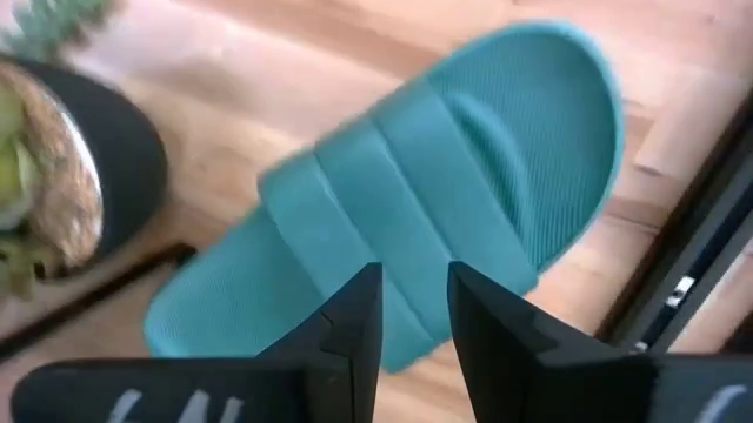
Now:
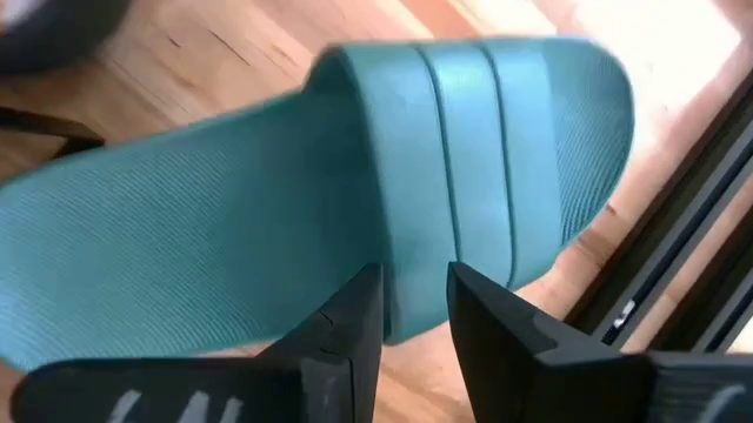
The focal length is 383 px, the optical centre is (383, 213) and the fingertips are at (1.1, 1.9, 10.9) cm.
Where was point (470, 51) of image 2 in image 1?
[364, 130]
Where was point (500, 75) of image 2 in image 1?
[391, 136]
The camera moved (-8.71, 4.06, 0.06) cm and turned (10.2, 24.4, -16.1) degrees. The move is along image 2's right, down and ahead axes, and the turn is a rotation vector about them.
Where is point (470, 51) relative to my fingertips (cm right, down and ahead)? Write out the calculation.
Same point in image 1: (364, 130)
Lens distortion: small
With the camera's turn undone = (364, 130) rotated by (-10.2, -24.4, 16.1) degrees = (208, 168)
Shift in x = 208 - 470 = -262 px
Pixels from centre = 208 - 383 = -175 px
Depth = (focal length × move right - pixels from centre × move ahead) / shift = (383 × (-8.71) - (-175) × 0.06) / (-262) = (-3335.93 - (-10.5)) / (-262) = -3325.43 / (-262) = 12.7 cm
Right of the camera = (x - centre x) × depth / focal length = (470 - 383) × 12.7 / 383 = 2.9 cm
Down from the camera = (y - centre y) × depth / focal length = (51 - 213) × 12.7 / 383 = -5.4 cm
Offset = (right, down, depth) - fingertips = (2.9, -5.4, 12.7) - (1.1, 1.9, 10.9) = (1.8, -7.3, 1.8) cm
Between the fingers? no
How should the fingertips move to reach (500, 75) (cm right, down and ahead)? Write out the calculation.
Same point in image 1: (391, 136)
Lens distortion: small
With the camera's turn undone = (391, 136) rotated by (-10.2, -24.4, 16.1) degrees = (236, 184)
Shift in x = 236 - 500 = -264 px
Pixels from centre = 236 - 383 = -147 px
Depth = (focal length × move right - pixels from centre × move ahead) / shift = (383 × (-8.71) - (-147) × 0.06) / (-264) = (-3335.93 - (-8.82)) / (-264) = -3327.11 / (-264) = 12.6 cm
Right of the camera = (x - centre x) × depth / focal length = (500 - 383) × 12.6 / 383 = 3.8 cm
Down from the camera = (y - centre y) × depth / focal length = (75 - 213) × 12.6 / 383 = -4.5 cm
Offset = (right, down, depth) - fingertips = (3.8, -4.5, 12.6) - (1.1, 1.9, 10.9) = (2.7, -6.4, 1.7) cm
Between the fingers? no
